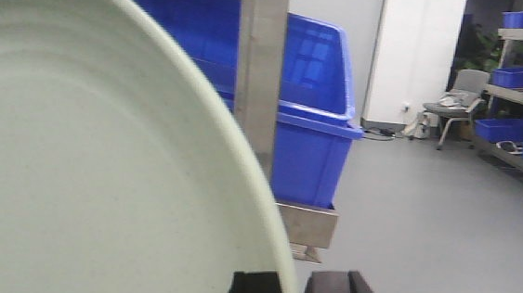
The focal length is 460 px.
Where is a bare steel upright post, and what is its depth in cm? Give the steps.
Position in the image: (262, 56)
Opposite edges: (236, 72), (280, 76)
Size in pixels = √((280 - 236)² + (76 - 72)²) = 44 px
Physical size ≈ 6.1 cm
Distance from the camera = focal length · physical size / size in pixels = 460 · 6.1 / 44 = 63.8 cm
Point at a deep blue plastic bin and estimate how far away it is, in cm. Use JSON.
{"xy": [311, 94], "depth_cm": 101.9}
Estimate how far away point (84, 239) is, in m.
0.155
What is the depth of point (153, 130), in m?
0.137
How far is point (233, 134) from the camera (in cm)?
11.0
